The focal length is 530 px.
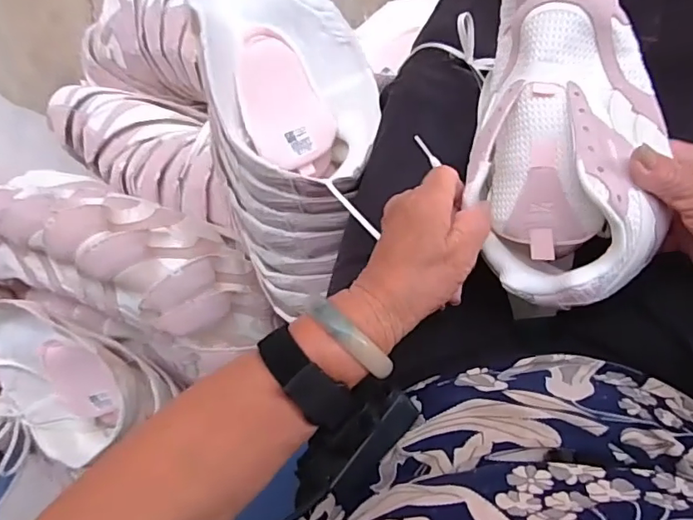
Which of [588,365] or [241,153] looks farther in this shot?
[241,153]

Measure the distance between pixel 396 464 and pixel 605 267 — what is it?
0.571ft

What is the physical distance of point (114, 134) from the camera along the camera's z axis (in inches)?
28.60

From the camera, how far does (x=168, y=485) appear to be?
10.69 inches

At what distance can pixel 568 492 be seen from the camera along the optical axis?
22.8 centimetres

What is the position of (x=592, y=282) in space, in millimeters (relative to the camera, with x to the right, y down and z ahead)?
(150, 13, 300)

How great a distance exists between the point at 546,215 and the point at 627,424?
0.456 feet

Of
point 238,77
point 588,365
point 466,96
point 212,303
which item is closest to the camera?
point 588,365

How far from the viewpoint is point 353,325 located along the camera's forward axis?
0.971 ft

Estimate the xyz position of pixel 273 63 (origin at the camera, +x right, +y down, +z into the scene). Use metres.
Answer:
(-0.058, -0.168, 0.471)

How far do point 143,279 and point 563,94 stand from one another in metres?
0.436

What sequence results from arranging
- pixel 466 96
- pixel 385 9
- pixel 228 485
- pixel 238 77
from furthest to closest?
pixel 385 9, pixel 238 77, pixel 466 96, pixel 228 485

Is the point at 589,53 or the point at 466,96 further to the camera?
the point at 466,96

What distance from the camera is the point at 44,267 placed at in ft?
2.033

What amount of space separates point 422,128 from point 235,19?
0.580 feet

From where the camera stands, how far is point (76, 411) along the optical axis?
681mm

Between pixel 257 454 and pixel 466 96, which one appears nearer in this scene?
pixel 257 454

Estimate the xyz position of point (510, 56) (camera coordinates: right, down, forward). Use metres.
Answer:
(0.121, -0.148, 0.372)

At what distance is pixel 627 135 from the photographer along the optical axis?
1.029 ft

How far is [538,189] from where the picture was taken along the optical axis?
13.15 inches

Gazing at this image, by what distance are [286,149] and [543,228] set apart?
247 mm

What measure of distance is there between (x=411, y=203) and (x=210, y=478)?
0.602 feet

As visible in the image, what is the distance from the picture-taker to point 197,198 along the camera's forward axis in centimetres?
68.8
